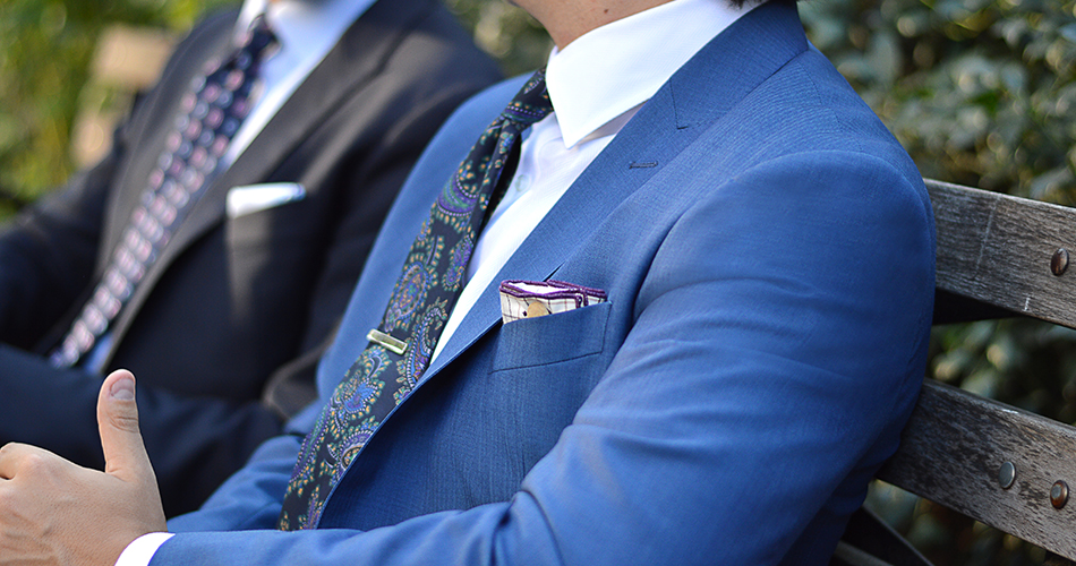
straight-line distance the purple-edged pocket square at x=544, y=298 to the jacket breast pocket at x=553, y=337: 37 mm
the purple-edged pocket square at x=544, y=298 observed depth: 1185 mm
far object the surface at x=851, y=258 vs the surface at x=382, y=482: the surface at x=382, y=482
